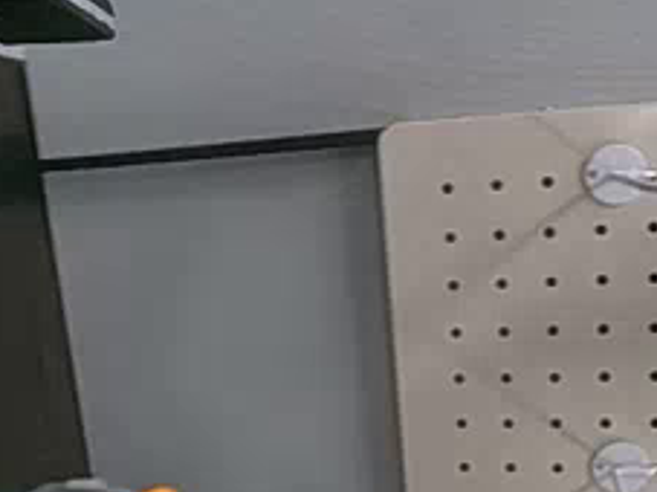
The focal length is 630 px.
From this vantage point, how far off is pixel (21, 50)?
Options: 87.3cm | 26.6cm | 14.7cm | 48.2cm
48.2cm
How far is pixel (137, 435) from where the picture was taken?
Options: 101.9cm | 211.7cm | 49.1cm | 439.8cm
49.1cm
Which is nearest the camera out of pixel (505, 444) and pixel (244, 117)?
Options: pixel (505, 444) | pixel (244, 117)
pixel (505, 444)
Give me the depth of pixel (586, 273).
Options: 34.4cm | 58.4cm
34.4cm
Of the two, pixel (62, 444) and pixel (635, 224), which is closest to the camera?
Options: pixel (62, 444) | pixel (635, 224)
pixel (635, 224)
how far between pixel (21, 50) and pixel (635, 224)
Options: 68.6cm | 26.8cm | 42.9cm
42.9cm
I need the actual distance from pixel (62, 444) to pixel (244, 117), not the on-screen one.
Options: 44.1cm | 27.5cm
27.5cm
